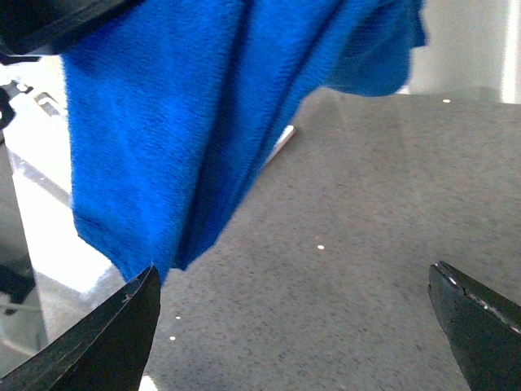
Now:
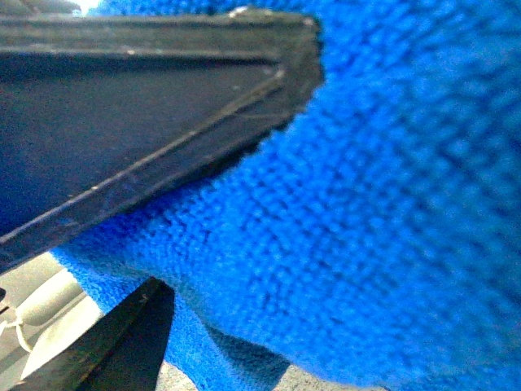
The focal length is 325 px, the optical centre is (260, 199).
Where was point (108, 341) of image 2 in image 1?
on the gripper
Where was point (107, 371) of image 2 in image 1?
on the gripper
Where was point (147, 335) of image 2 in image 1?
on the gripper
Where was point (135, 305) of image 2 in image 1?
on the gripper
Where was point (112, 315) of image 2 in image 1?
on the gripper
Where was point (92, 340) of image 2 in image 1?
on the gripper
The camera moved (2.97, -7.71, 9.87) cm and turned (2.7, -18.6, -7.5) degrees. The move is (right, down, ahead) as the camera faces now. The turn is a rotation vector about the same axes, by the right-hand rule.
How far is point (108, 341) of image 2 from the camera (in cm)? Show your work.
Same point in image 1: it moves with the camera, so can't triangulate
Estimated depth ~ 6.7 cm
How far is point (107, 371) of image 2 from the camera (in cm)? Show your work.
Same point in image 1: it moves with the camera, so can't triangulate
Estimated depth ~ 6.4 cm
